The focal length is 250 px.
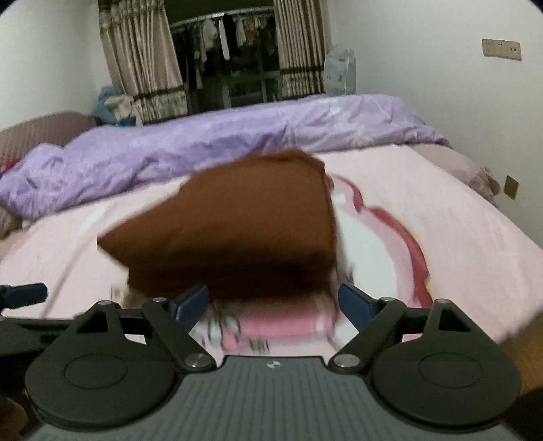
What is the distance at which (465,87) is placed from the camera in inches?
35.07

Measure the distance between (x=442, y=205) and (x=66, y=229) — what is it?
2.940 ft

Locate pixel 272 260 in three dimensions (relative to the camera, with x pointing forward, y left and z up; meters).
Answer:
(0.242, 0.002, -0.032)

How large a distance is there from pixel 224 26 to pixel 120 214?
3.038m

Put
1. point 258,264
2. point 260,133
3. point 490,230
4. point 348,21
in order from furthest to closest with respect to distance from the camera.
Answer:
point 348,21 → point 260,133 → point 490,230 → point 258,264

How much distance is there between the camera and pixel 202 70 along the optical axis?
111.83 inches

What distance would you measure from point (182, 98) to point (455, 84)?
2.368 metres

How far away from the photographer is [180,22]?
2226mm

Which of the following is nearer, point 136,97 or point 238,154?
point 238,154

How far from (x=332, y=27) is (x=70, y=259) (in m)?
3.084

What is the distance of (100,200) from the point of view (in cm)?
64.8

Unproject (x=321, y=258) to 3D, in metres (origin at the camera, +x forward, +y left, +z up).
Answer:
(0.241, -0.046, -0.030)

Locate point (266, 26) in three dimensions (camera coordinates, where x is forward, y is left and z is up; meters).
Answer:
(2.451, 0.098, 2.527)

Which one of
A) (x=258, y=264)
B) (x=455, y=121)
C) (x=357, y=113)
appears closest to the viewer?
(x=258, y=264)

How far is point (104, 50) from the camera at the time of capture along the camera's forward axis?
187.9 centimetres

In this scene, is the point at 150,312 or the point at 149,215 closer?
the point at 150,312

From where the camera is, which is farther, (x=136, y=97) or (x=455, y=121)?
(x=136, y=97)

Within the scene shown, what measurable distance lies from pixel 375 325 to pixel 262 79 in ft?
12.559

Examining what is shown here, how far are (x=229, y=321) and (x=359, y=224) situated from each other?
247 mm

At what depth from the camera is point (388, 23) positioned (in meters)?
1.281

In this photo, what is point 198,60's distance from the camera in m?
2.603

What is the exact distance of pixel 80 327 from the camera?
61 mm

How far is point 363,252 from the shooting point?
0.328 meters
